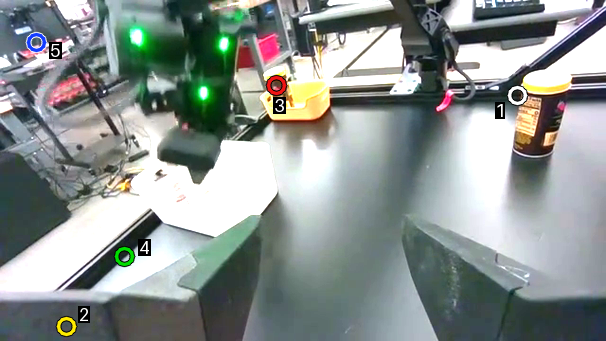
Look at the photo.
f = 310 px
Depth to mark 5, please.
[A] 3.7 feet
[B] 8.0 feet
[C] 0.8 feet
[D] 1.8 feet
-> B
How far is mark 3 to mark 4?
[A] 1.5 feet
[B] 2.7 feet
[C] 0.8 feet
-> A
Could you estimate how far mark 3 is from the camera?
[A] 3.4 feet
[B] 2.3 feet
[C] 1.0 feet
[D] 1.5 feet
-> B
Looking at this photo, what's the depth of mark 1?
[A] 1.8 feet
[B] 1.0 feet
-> A
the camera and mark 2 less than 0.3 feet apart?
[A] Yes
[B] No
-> A
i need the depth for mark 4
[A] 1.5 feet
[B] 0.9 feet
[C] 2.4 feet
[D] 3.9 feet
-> A
